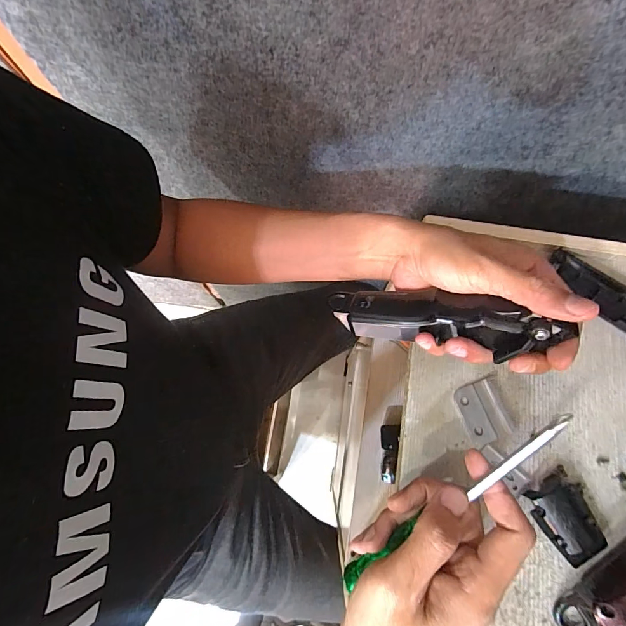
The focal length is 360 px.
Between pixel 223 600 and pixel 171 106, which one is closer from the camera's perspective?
pixel 171 106

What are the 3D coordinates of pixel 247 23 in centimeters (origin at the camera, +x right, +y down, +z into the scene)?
(-5.0, -22.4, 28.0)

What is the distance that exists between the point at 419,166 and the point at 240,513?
1.751 ft

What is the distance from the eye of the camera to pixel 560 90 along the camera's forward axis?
0.294 meters

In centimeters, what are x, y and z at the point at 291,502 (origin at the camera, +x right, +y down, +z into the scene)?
(-3.7, 32.8, 62.5)

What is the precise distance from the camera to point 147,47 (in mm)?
313

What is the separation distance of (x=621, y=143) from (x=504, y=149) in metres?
0.100

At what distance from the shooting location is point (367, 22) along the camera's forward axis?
10.59 inches

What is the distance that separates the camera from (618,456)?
277 millimetres

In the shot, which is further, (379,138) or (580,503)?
(379,138)

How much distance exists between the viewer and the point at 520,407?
0.286 m

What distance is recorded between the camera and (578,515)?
257mm

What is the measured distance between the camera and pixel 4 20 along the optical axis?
31.0 cm

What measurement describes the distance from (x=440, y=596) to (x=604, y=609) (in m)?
0.125

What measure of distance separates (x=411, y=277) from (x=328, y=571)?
0.509 meters

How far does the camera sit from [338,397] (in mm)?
1130

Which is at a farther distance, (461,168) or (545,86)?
(461,168)

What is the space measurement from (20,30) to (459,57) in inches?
14.79

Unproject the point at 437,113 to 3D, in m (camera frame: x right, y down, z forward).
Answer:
(0.114, -0.183, 0.332)

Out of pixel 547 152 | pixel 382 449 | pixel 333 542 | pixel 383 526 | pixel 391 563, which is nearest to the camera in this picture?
pixel 391 563

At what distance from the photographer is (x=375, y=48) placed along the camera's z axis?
0.940 ft

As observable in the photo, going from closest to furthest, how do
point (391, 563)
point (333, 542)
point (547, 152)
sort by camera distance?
point (391, 563) → point (547, 152) → point (333, 542)

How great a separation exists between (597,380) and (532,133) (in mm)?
228
